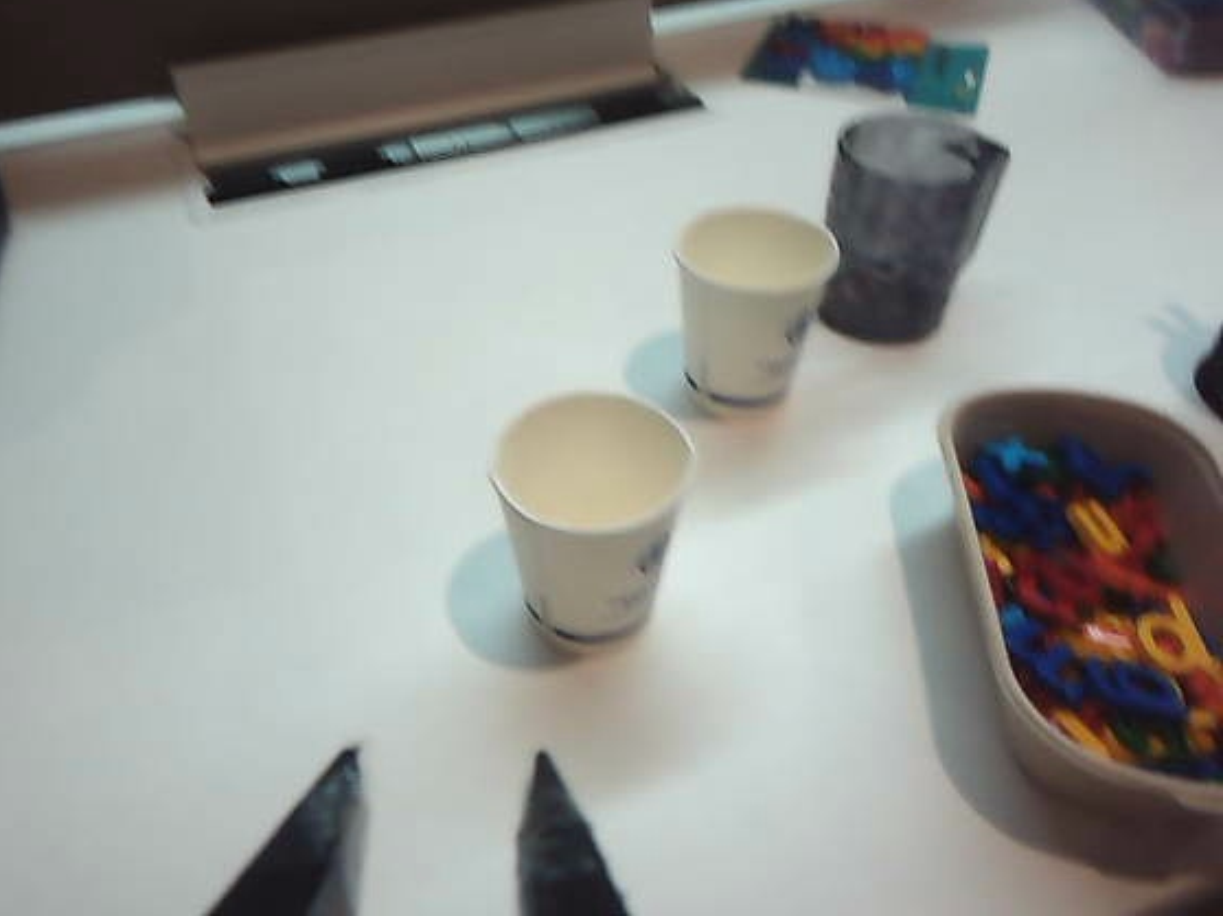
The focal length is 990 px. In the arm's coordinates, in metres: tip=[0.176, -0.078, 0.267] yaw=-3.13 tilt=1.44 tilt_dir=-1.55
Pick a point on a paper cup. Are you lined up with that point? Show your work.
Paper cup: pixel (592, 467)
Spot straight below the gripper: below the image
Offset right in the image ≈ 0.017 m
Offset up in the image ≈ 0.254 m
Image right, in the arm's axes = (cos(yaw), sin(yaw)) = (cos(-3.13), sin(-3.13)) = (-1.000, -0.012)
Image up, in the arm's axes = (-sin(yaw), cos(yaw)) = (0.012, -1.000)
Move = offset right * image right + offset up * image up = 0.017 * (-1.000, -0.012) + 0.254 * (0.012, -1.000) = (-0.014, -0.254) m
Goal = tip + move = (0.176, -0.078) + (-0.014, -0.254) = (0.162, -0.332) m
Distance to move = sqrt((-0.014)^2 + (-0.254)^2) = 0.254 m
Lined up (within 0.02 m)? 0.254 >= 0.02, so no
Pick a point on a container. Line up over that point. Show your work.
Container: pixel (1123, 432)
Spot straight below the gripper: below the image
Offset right in the image ≈ 0.248 m
Offset up in the image ≈ 0.291 m
Image right, in the arm's axes = (cos(yaw), sin(yaw)) = (cos(-3.13), sin(-3.13)) = (-1.000, -0.012)
Image up, in the arm's axes = (-sin(yaw), cos(yaw)) = (0.012, -1.000)
Move = offset right * image right + offset up * image up = 0.248 * (-1.000, -0.012) + 0.291 * (0.012, -1.000) = (-0.245, -0.294) m
Goal = tip + move = (0.176, -0.078) + (-0.245, -0.294) = (-0.069, -0.372) m
Distance to move = sqrt((-0.245)^2 + (-0.294)^2) = 0.383 m
Lined up before moving (within 0.02 m)? 0.383 >= 0.02, so no
